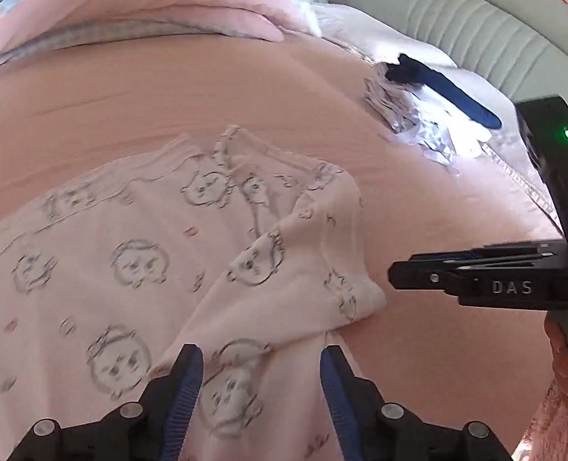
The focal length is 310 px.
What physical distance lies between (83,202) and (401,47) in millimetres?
893

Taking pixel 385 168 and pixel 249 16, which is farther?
pixel 249 16

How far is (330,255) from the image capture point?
209mm

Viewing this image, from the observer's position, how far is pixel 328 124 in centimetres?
38.3

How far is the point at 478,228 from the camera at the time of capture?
0.322m

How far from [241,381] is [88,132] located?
0.313 m

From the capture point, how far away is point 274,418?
126mm

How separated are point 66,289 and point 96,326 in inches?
1.50

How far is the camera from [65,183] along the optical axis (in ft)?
0.731

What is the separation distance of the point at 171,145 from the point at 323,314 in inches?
8.32

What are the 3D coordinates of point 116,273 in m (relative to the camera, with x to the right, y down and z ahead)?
(-0.110, 0.026, 0.178)

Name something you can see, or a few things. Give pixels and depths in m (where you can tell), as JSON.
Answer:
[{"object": "pale pink printed garment", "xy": [126, 271], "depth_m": 0.181}, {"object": "bunched pink quilt", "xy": [115, 17]}]

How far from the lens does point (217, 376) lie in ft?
0.424

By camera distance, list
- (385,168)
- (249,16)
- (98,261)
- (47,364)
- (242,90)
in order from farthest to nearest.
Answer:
(249,16)
(242,90)
(385,168)
(98,261)
(47,364)

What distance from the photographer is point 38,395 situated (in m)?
0.112

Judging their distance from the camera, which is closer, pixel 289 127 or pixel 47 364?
pixel 47 364

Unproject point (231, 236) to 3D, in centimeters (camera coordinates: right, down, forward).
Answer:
(-3.8, 0.4, 22.0)

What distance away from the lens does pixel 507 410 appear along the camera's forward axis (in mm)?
174
